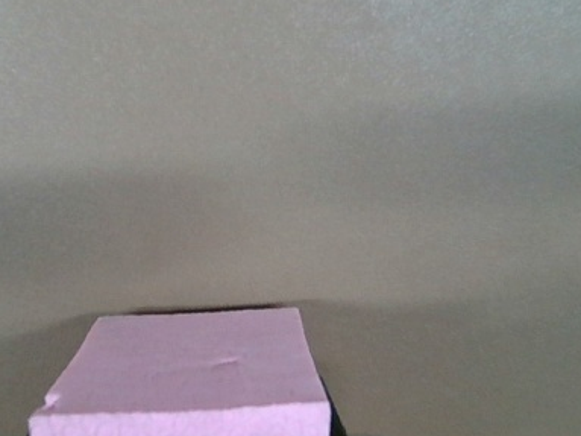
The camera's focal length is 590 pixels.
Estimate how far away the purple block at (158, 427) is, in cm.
11.6
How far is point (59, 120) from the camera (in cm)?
17.8
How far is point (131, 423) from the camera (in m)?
0.112
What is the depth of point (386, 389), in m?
0.192
